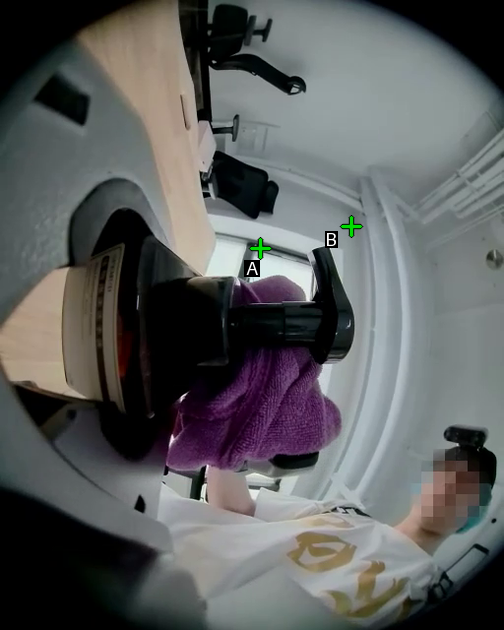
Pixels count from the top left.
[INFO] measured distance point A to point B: 1.07 m
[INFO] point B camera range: 1.31 m
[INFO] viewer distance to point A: 1.49 m
